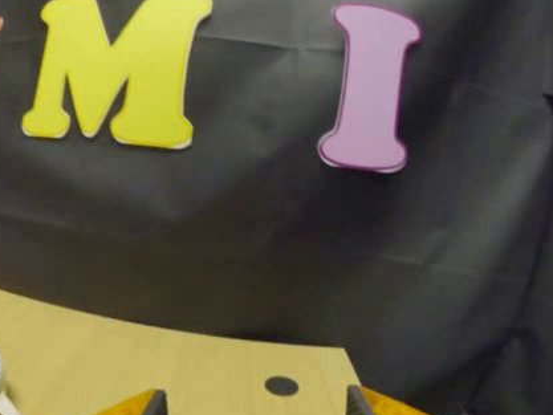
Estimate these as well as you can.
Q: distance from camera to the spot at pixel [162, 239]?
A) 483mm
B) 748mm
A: B
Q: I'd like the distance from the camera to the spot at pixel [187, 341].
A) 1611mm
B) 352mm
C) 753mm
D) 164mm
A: C
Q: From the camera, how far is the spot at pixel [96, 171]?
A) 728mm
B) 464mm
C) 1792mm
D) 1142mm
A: A
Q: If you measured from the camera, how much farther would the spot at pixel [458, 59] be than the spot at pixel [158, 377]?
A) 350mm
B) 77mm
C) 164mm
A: C
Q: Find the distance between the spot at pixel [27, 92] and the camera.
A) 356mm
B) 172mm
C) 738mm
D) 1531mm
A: C
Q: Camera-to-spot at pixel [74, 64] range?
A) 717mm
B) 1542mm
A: A
